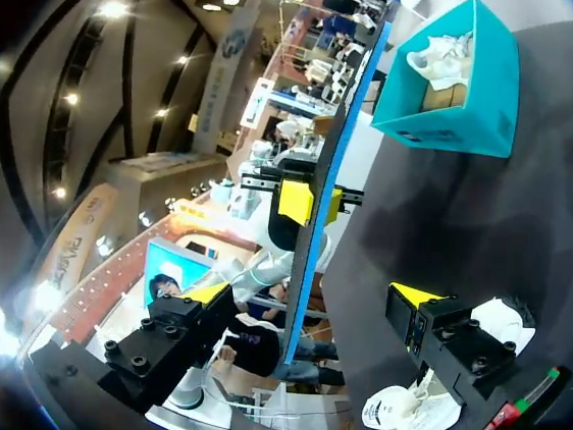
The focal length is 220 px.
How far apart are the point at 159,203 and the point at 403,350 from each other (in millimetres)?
5939

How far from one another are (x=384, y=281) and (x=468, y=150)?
14.41 inches

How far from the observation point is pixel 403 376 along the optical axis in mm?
280

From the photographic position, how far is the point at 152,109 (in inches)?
186.79

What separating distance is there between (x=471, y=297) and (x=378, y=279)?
0.295 metres

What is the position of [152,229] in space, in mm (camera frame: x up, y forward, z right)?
(-343, 4097, -2994)

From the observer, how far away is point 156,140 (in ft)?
18.052

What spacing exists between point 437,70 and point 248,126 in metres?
6.627

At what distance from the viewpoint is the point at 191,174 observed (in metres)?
5.904

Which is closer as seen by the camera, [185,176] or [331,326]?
[331,326]

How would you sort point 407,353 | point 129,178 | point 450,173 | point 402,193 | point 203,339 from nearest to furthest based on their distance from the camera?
point 203,339
point 407,353
point 450,173
point 402,193
point 129,178

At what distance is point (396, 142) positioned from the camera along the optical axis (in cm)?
62.9

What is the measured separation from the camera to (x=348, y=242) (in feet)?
2.588

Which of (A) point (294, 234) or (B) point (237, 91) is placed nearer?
(A) point (294, 234)

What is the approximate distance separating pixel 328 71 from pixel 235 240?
461.5 cm

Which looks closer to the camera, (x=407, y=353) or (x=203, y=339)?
(x=203, y=339)

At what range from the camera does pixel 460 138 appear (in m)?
0.265

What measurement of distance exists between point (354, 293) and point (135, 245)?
425.0 centimetres

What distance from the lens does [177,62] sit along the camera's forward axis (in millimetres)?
4515

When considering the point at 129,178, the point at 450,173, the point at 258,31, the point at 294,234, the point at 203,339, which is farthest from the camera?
the point at 258,31

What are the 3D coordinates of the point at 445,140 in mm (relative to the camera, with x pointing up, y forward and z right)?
(148, 318, 307)

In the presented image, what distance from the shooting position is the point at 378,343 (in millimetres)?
400

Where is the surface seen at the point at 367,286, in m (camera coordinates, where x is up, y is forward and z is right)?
(-0.205, 0.549, 0.223)
